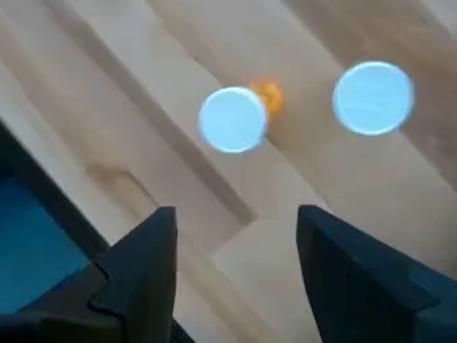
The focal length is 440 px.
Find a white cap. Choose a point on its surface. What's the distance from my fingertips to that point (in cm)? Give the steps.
Where the fingertips would meet: at (243, 223), depth ≈ 10.9 cm
White cap: at (234, 113), depth ≈ 17.4 cm
Forward = object depth - fingertip depth = 17.4 - 10.9 = 6.5 cm
Right of the fingertips ≈ 0.3 cm
Down from the fingertips ≈ -3.3 cm
Distance = sqrt(forward^2 + right^2 + down^2) = sqrt(6.5^2 + 0.3^2 + (-3.3)^2) = 7.3 cm
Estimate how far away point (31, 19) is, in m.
0.267
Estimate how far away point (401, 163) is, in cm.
22.0
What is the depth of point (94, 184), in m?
0.281
